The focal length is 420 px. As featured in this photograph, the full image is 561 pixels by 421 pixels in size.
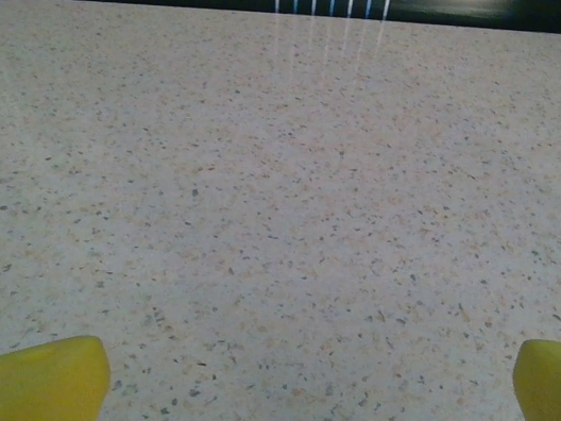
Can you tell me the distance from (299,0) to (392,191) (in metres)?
0.267

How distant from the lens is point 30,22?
0.368 metres

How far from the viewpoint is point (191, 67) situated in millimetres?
328

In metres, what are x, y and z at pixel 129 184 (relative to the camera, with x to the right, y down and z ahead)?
(-0.086, -0.015, 0.240)

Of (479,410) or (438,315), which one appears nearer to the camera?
(479,410)

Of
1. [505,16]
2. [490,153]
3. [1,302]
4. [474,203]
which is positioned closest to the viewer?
[1,302]

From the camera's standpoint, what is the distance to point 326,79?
0.324m

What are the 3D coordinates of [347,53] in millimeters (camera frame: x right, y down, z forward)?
(59, -135, 353)

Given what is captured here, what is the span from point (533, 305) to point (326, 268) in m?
0.103

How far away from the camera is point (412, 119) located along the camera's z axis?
0.959 feet

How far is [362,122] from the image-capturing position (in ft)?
0.946

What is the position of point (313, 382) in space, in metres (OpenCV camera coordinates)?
(0.014, 0.070, 0.169)

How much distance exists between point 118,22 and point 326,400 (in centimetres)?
36.0

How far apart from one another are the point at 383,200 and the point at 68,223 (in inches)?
6.73

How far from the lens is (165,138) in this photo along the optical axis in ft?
0.883

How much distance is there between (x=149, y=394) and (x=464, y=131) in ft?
0.834

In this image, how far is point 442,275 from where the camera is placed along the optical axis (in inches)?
8.05

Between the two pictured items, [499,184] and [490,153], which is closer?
[499,184]

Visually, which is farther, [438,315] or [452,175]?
[452,175]

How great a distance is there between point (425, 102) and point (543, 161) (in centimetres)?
9.2

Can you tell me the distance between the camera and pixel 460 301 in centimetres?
19.5

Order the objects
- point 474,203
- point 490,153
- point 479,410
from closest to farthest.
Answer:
1. point 479,410
2. point 474,203
3. point 490,153

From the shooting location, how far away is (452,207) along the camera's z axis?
23.6 centimetres
